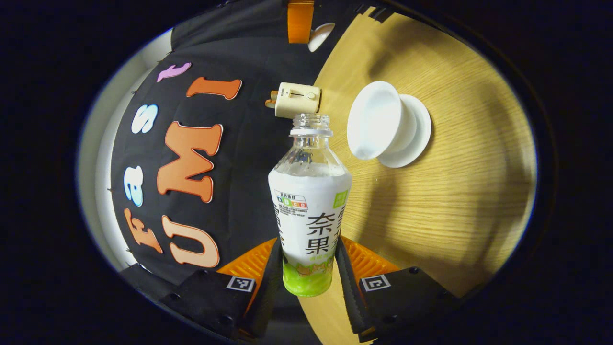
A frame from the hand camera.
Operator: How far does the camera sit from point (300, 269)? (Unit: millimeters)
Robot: about 109 mm
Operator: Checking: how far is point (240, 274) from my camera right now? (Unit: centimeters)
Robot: about 7.3 cm
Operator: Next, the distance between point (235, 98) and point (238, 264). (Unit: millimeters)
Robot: about 701 mm
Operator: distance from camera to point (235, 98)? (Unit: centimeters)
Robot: about 54.9 cm
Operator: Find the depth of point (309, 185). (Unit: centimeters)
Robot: about 8.3 cm
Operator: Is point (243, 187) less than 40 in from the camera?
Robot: yes
